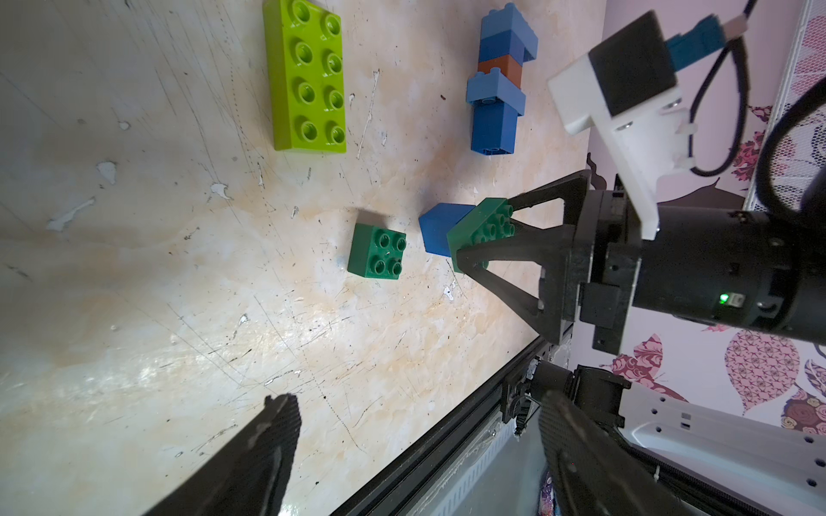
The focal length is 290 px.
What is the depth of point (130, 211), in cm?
11.2
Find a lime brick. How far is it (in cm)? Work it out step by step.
Pixel: (302, 29)
Opposite edges: (269, 78), (342, 74)
Apparent span = √((342 − 269)² + (78 − 74)²) = 73 px
Physical span ≈ 3.5 cm
Distance = focal length × physical span ÷ apparent span = 290 × 3.5 ÷ 73 = 13.9 cm
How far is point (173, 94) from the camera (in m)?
0.117
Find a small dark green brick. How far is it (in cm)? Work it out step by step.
Pixel: (377, 250)
Opposite edges: (351, 248), (402, 257)
Apparent span = √((402 − 351)² + (257 − 248)²) = 52 px
Physical span ≈ 3.5 cm
Distance = focal length × physical span ÷ apparent span = 290 × 3.5 ÷ 52 = 19.5 cm
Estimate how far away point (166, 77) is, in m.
0.115
